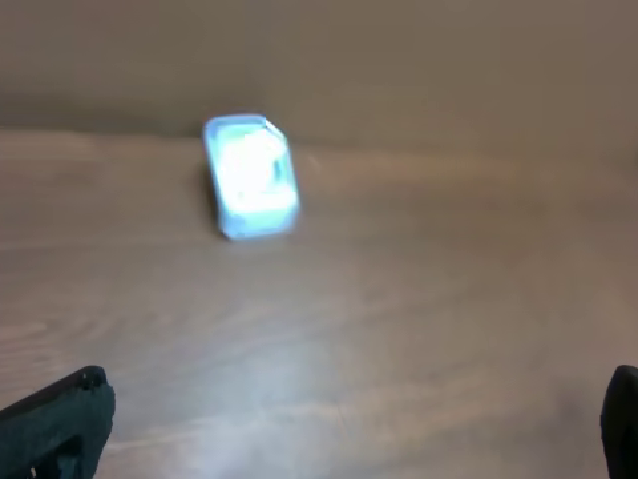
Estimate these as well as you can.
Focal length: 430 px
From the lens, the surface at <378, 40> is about 0.523 meters away.
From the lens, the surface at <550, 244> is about 0.708 meters away.
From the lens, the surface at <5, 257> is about 0.464 meters away.
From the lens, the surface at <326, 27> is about 0.496 meters away.
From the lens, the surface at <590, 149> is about 0.844 meters away.
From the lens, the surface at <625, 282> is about 0.714 meters away.
